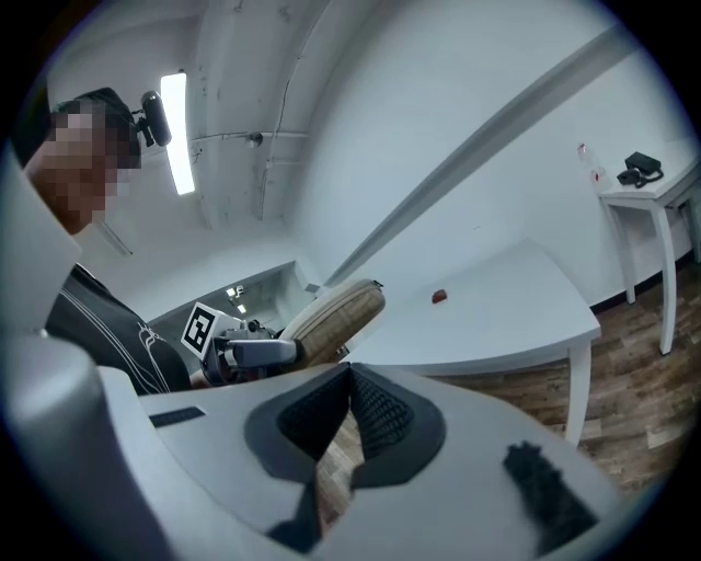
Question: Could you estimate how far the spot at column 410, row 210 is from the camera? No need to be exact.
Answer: 119 cm

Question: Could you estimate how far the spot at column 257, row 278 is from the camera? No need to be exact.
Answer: 231 cm

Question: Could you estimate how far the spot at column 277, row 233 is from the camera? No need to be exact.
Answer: 245 cm

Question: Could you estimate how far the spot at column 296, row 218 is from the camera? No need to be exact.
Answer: 226 cm

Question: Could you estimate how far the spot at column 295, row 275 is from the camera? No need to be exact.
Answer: 323 cm

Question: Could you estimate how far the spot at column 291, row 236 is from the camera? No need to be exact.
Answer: 255 cm

